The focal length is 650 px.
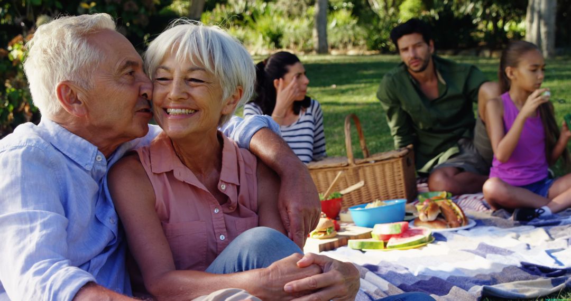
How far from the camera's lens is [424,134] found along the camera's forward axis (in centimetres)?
629

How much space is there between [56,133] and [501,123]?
13.2ft

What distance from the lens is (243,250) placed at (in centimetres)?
217

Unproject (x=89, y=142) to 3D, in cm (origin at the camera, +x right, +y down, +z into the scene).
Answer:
(-70, -3, 231)

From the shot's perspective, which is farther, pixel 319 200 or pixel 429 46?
pixel 429 46

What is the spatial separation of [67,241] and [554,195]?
13.4ft

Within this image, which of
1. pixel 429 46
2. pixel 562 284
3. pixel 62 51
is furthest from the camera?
pixel 429 46

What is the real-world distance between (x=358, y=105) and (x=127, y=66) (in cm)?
801

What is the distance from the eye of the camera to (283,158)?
2738 mm

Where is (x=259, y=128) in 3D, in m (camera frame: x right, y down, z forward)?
(-0.12, -0.10, 2.92)

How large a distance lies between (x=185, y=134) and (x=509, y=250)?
8.12ft

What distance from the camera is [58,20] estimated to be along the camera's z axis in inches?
92.0

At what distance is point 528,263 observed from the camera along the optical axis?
12.2 feet

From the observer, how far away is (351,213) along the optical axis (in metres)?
4.65

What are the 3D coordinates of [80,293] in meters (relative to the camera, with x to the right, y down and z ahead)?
(-0.60, 0.42, 1.90)

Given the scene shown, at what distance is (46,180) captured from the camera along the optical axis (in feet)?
6.79

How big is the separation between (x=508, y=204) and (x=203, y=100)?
330 centimetres

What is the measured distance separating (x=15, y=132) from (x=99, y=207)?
0.38m

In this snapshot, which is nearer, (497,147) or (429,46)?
(497,147)

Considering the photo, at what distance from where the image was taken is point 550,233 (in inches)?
171

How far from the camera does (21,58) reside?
7156 mm

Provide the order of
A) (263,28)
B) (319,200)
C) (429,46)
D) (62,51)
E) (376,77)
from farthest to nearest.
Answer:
(263,28) → (376,77) → (429,46) → (319,200) → (62,51)

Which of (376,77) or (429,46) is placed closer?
(429,46)
